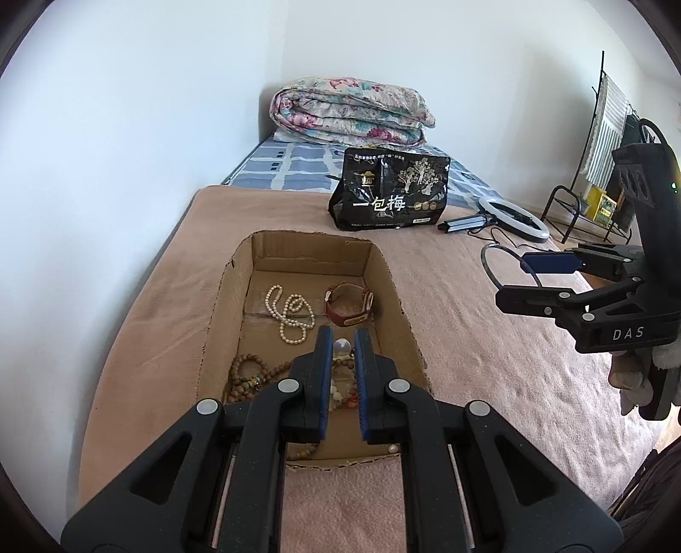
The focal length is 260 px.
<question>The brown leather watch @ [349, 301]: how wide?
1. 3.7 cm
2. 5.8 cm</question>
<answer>2</answer>
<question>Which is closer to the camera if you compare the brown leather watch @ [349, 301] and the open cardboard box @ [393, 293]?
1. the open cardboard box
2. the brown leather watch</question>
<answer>1</answer>
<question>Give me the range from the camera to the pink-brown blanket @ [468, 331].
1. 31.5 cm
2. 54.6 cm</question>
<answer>1</answer>
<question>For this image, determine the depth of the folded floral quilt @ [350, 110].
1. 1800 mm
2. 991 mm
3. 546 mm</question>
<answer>2</answer>
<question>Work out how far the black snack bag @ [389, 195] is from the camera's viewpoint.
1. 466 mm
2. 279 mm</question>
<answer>1</answer>
